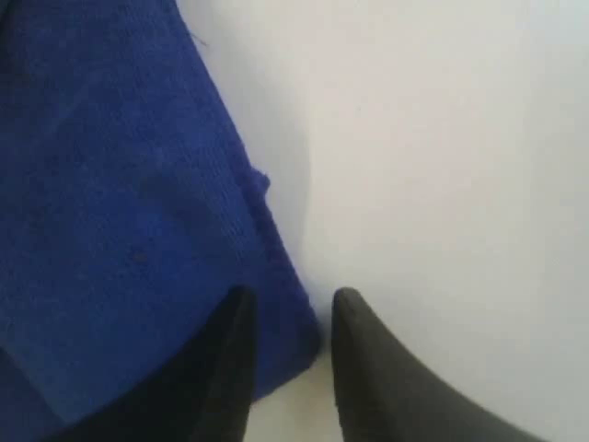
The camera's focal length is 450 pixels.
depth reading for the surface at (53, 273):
11.4 cm
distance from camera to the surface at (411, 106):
12.7 cm
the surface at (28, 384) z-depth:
11.8 cm
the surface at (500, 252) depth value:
11.9 cm
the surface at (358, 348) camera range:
8.7 cm
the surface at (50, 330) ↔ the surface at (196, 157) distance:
5.7 cm
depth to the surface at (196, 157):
11.4 cm
